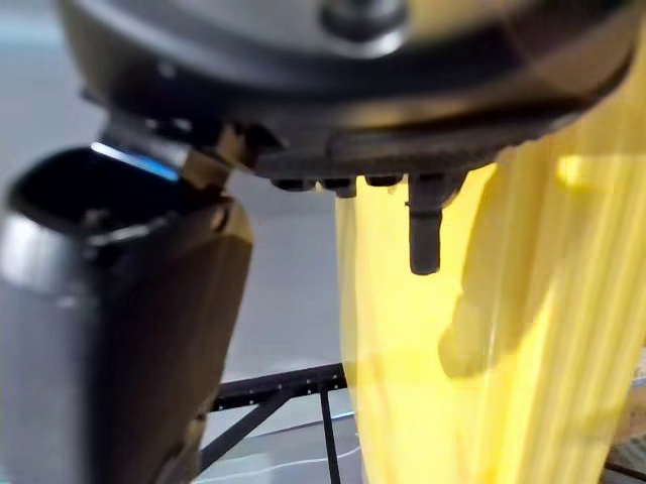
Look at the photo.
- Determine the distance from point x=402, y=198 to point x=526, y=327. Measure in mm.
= 103
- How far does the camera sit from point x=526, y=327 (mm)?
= 93
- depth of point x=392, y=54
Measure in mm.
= 45
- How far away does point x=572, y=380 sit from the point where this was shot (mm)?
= 95
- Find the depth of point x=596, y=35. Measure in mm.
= 44
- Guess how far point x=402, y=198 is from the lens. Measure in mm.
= 179
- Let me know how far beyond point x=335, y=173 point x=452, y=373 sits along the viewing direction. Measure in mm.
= 66
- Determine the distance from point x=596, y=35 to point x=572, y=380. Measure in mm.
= 95
